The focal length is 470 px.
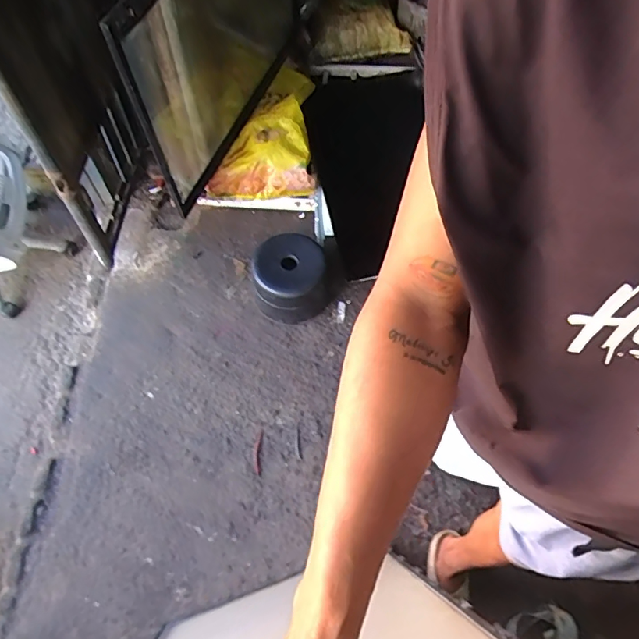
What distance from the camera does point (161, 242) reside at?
5.460ft

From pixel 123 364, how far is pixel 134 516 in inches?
17.41

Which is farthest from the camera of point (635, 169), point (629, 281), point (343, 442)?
point (343, 442)

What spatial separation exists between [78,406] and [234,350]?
48.4 cm

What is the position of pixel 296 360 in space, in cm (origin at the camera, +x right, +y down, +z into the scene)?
(-7.1, 12.6, 146.7)

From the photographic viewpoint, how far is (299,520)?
1261 millimetres

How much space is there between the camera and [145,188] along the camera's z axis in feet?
5.943

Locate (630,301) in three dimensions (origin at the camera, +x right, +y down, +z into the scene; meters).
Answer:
(0.161, -0.009, 0.244)

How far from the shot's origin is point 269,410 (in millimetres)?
1400

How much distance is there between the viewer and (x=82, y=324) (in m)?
1.664

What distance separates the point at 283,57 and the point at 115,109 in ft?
2.431

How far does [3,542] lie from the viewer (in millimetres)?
1368

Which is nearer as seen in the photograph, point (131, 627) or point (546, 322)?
point (546, 322)

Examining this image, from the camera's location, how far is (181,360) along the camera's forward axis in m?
1.452

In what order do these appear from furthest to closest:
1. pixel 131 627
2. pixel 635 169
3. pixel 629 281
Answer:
1. pixel 131 627
2. pixel 629 281
3. pixel 635 169

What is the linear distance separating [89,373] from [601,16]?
1519 millimetres

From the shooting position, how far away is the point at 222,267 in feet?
5.207

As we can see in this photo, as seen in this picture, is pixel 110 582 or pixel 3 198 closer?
pixel 110 582

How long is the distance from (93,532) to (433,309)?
1251 mm

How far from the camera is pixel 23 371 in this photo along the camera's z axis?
1.617m

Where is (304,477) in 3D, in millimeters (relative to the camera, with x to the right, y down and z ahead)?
(-41, 437, 1310)

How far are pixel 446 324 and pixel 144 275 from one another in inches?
54.77

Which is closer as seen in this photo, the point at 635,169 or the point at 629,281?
the point at 635,169
